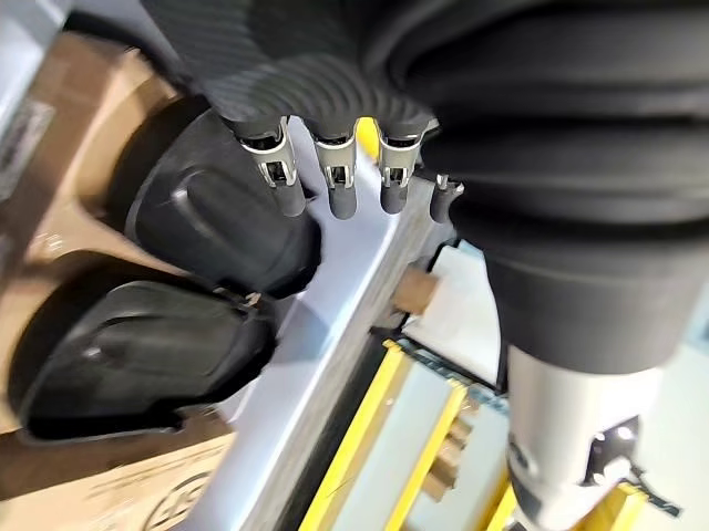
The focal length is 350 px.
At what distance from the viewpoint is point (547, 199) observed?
5.3cm

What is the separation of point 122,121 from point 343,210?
0.703 ft

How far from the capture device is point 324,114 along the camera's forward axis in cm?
8.8

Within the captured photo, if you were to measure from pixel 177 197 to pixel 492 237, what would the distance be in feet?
1.101

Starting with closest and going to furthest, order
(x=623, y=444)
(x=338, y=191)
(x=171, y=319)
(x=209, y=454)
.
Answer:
(x=623, y=444)
(x=338, y=191)
(x=171, y=319)
(x=209, y=454)

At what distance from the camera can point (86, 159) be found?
0.880ft

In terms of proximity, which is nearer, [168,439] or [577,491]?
[577,491]

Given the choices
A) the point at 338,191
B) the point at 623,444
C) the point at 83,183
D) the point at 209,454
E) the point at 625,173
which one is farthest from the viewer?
the point at 209,454

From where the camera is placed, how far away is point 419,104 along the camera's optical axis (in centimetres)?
6.2

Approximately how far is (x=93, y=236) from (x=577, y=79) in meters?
0.358

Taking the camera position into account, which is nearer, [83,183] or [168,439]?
[83,183]

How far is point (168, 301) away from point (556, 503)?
1.250 feet

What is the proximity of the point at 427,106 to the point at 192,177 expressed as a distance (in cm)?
32.2

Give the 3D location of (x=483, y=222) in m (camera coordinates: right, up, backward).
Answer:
(0.022, 0.011, -0.063)

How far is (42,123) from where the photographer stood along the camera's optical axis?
264 millimetres

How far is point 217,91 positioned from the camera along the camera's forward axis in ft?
0.283

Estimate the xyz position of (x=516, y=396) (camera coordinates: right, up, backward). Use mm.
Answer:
(33, -24, -75)

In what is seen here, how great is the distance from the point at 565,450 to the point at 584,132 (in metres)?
0.059

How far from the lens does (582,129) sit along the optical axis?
1.80 inches

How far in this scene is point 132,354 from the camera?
35.9 cm

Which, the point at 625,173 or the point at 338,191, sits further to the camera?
the point at 338,191

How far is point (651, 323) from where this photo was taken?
5.4 cm

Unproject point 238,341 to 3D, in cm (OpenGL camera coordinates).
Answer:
(-17.7, -8.0, -49.7)
